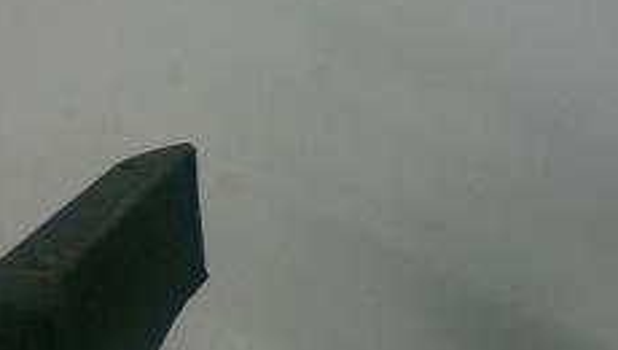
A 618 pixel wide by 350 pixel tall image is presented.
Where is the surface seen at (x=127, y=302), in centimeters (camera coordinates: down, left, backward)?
(1.6, 2.2, -7.7)

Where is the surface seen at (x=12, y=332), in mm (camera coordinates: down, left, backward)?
(16, 30, -65)

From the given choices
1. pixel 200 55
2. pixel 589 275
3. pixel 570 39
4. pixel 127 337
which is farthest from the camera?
pixel 200 55

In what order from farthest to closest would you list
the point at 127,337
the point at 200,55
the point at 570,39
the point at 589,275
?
the point at 200,55 > the point at 570,39 > the point at 589,275 > the point at 127,337

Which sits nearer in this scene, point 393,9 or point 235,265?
point 235,265

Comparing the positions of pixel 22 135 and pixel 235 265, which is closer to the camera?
pixel 235 265

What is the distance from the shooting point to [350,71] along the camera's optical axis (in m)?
0.177

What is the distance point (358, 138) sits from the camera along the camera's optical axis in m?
0.168

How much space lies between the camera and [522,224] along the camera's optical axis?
0.150 m

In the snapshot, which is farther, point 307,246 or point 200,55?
point 200,55

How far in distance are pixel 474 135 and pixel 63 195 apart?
0.118 metres

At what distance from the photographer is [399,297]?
0.150 meters

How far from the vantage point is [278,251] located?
6.32 inches

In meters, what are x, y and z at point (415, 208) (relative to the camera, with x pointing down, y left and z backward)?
(0.009, -0.029, -0.158)

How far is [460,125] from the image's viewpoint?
0.164m

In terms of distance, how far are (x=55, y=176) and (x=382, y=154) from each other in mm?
96

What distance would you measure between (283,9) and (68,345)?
143 millimetres

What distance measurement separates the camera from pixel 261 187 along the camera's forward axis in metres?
0.168

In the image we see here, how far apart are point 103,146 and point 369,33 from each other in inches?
3.41

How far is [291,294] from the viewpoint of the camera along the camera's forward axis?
0.156 meters

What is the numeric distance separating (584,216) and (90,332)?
12.5 centimetres

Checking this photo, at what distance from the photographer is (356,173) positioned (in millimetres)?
164
